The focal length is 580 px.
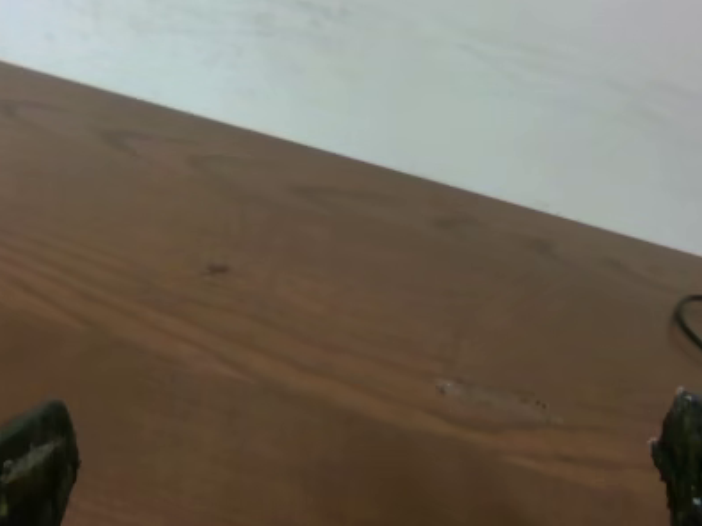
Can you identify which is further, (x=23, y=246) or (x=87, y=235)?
(x=87, y=235)

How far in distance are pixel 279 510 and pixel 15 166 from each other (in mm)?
373

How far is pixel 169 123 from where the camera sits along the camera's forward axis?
0.60 meters

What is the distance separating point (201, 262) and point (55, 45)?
398 mm

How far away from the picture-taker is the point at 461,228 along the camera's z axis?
0.54 meters

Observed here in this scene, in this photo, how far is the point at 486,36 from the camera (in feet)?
1.77

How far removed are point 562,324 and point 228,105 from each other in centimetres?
41.4

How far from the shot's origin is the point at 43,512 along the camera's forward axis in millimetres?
85

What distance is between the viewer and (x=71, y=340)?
0.33 m

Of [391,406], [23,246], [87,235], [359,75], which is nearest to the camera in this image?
[391,406]

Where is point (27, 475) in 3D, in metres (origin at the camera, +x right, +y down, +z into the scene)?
(-0.043, 0.028, 0.078)

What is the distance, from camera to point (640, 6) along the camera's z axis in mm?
499

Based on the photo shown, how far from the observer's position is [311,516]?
0.884 ft

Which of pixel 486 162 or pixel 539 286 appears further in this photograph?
pixel 486 162

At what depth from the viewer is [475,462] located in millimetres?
313

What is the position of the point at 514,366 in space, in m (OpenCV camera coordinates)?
(0.109, 0.069, 0.385)

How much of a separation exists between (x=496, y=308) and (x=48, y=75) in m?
0.56

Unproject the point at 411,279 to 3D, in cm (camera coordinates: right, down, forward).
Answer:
(4.7, 1.3, 44.7)

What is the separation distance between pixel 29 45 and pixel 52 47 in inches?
1.17

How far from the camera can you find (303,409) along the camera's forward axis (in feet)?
1.05

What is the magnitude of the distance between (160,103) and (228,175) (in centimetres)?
18.0

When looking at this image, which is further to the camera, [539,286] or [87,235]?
[539,286]

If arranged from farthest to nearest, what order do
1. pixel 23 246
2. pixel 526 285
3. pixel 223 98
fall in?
pixel 223 98 → pixel 526 285 → pixel 23 246
